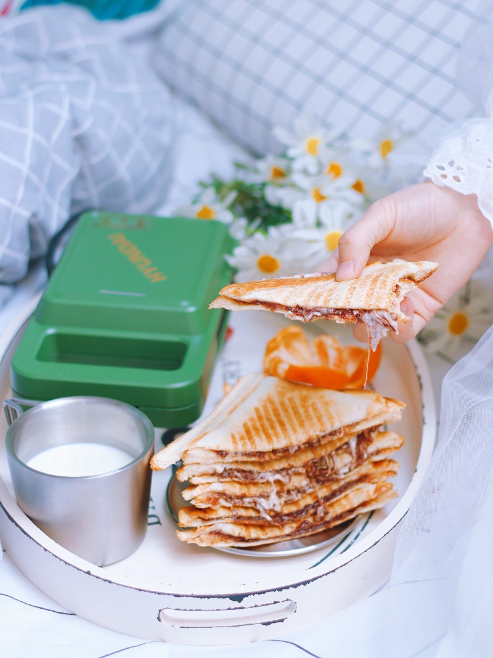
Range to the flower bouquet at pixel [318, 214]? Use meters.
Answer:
0.697 meters
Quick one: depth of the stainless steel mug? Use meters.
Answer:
0.516 meters
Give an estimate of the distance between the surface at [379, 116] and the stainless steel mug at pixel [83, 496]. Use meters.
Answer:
0.430 meters
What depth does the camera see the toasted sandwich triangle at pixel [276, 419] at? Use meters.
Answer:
0.572 meters
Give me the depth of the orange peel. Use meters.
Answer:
0.657 meters
